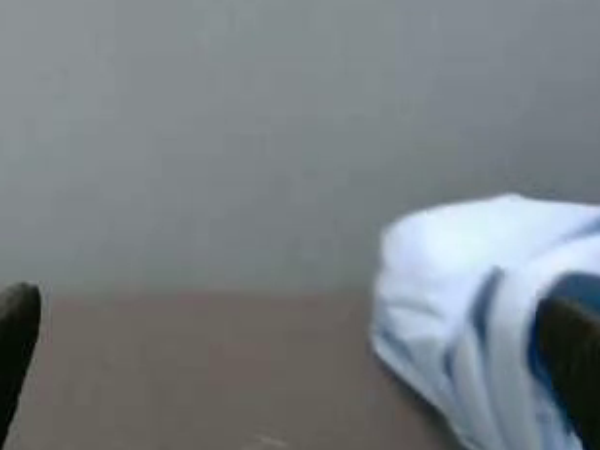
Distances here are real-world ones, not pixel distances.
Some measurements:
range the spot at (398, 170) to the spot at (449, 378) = 11.8 inches
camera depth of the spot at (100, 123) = 25.2 inches
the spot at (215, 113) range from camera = 25.9 inches
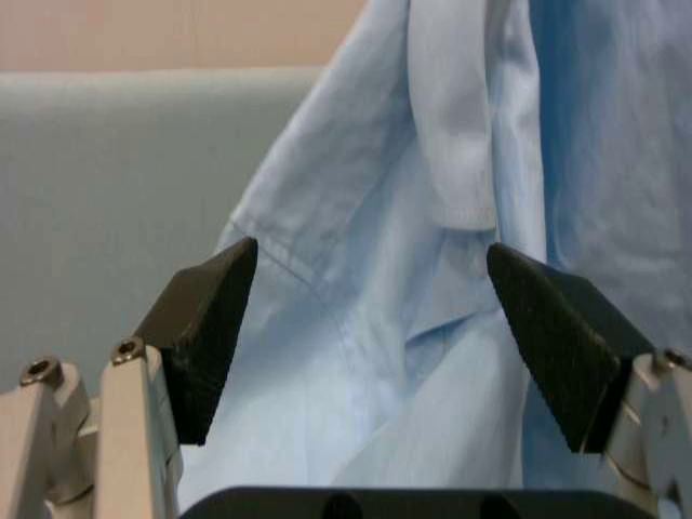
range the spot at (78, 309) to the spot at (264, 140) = 11.8 inches
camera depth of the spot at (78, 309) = 17.5 inches
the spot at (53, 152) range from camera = 16.5 inches
